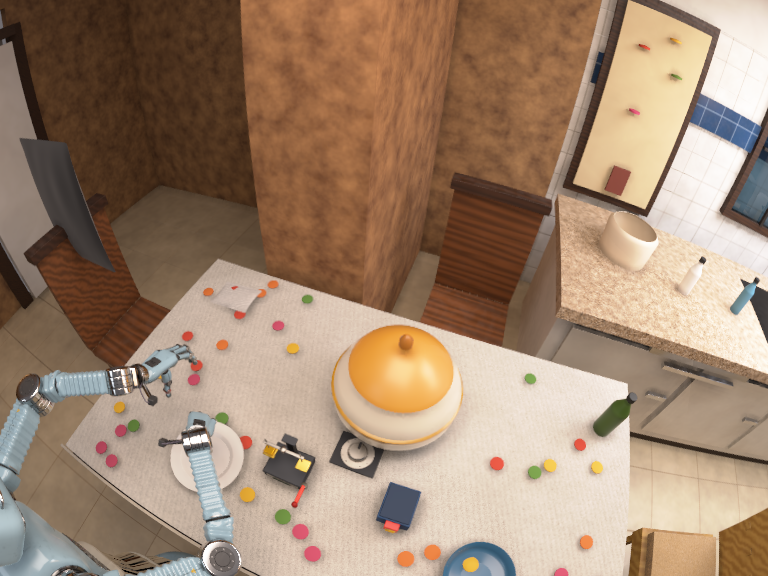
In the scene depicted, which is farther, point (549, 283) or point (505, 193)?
point (549, 283)

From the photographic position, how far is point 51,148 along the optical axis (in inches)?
41.00

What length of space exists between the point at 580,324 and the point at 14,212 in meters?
3.683

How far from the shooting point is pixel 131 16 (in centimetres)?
242.4

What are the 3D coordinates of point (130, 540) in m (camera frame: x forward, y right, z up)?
(1.430, -1.276, -1.271)

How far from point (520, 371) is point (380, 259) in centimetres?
82.9

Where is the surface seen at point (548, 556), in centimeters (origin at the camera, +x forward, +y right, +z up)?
(97.3, 51.5, -84.0)

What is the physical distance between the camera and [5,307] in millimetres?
2199

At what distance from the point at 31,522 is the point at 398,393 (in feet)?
3.272

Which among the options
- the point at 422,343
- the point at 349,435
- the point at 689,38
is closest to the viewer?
the point at 422,343

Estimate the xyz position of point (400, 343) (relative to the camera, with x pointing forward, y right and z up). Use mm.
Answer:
(1081, 45, -152)

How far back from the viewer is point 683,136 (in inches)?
70.99

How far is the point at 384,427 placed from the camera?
3.551ft

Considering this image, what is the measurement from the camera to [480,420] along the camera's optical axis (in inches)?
52.35

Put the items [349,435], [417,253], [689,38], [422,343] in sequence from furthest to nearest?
[417,253] > [689,38] > [349,435] > [422,343]

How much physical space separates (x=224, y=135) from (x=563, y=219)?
107.13 inches

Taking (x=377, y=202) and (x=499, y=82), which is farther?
(x=499, y=82)

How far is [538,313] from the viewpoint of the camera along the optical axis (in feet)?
6.952

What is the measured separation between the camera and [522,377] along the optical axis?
1471mm

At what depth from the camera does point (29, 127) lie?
1907mm

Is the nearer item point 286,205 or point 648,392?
point 286,205

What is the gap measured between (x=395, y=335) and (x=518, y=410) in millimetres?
592

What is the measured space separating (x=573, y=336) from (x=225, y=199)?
10.518 feet
